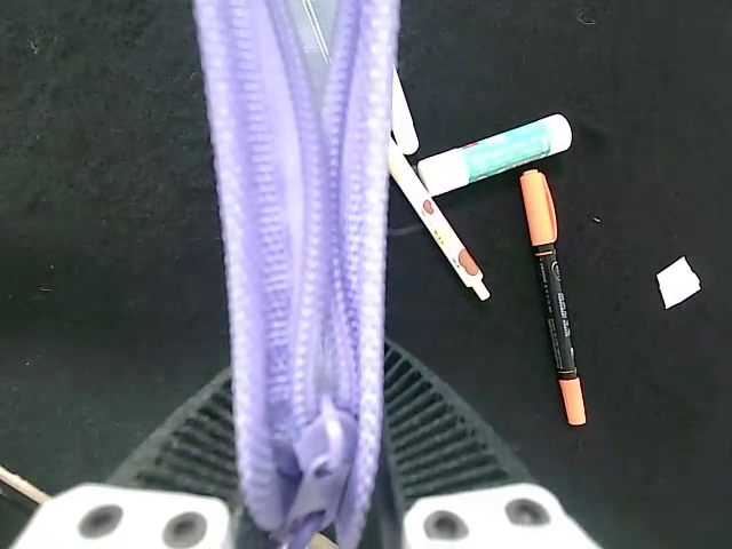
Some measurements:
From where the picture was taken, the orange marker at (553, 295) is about 27.9 centimetres away.
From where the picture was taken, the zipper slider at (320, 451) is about 9.5 centimetres away.
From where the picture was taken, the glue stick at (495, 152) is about 26.7 centimetres away.
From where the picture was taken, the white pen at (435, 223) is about 27.2 centimetres away.
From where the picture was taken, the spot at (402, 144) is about 27.4 centimetres away.
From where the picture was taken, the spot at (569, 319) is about 28.4 centimetres away.
